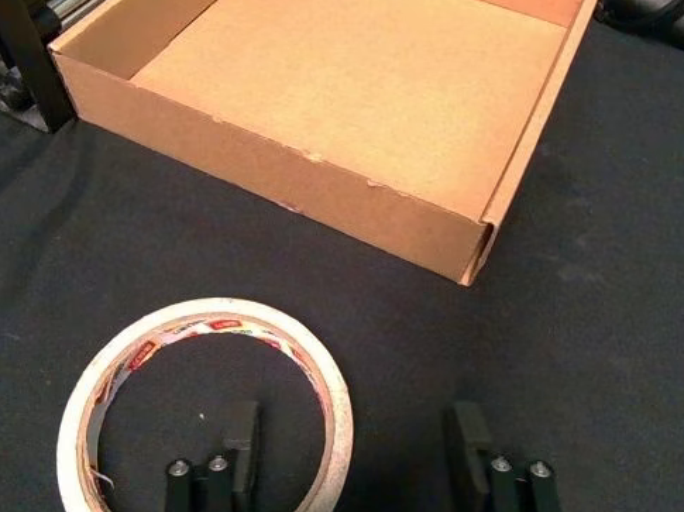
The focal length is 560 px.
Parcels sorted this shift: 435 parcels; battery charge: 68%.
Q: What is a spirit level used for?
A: A spirit level is used to check whether a surface is perfectly horizontal or vertical.
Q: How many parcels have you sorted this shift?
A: I have sorted 435 parcels this shift.
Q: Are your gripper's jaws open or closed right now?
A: My gripper's jaws are open.
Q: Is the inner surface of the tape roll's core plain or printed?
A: Printed
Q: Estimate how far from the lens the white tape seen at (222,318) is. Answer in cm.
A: 19.9 cm.
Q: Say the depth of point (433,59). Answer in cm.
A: 29.6 cm.
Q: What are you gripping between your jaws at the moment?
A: Nothing at all
